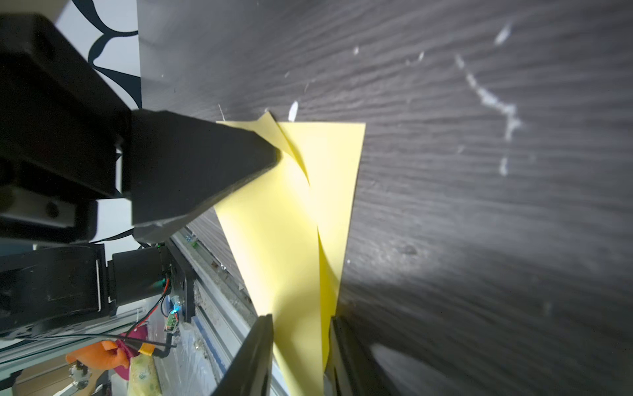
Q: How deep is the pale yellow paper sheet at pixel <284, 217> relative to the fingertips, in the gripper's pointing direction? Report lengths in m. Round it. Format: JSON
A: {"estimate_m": 0.03}
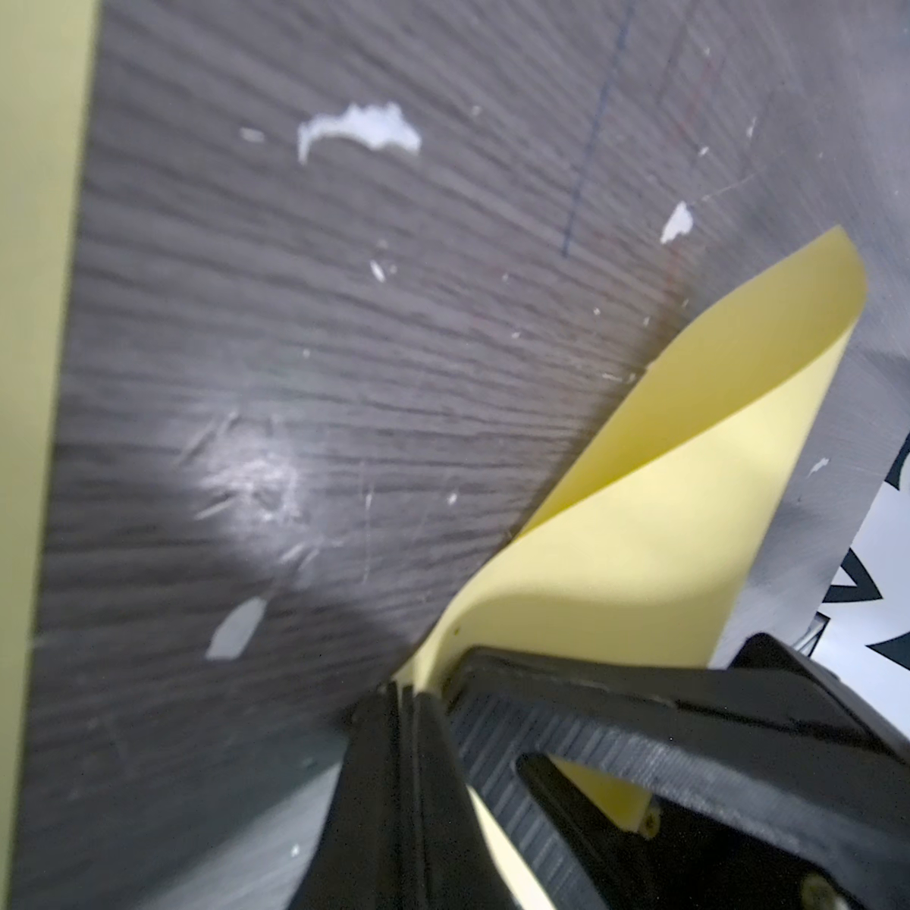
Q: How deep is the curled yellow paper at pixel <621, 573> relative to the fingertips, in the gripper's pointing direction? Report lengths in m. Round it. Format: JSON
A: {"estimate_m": 0.02}
